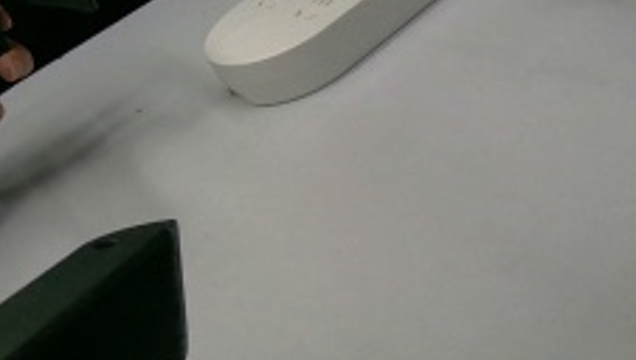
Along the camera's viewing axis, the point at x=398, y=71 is 32.9 centimeters out.
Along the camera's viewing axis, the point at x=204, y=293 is 26.7 centimeters out.
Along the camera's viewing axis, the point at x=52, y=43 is 59.2 centimeters out.
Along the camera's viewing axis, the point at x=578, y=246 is 19.9 centimeters out.
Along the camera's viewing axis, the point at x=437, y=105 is 29.3 centimeters out.
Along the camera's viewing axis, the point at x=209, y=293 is 26.6 centimeters out.
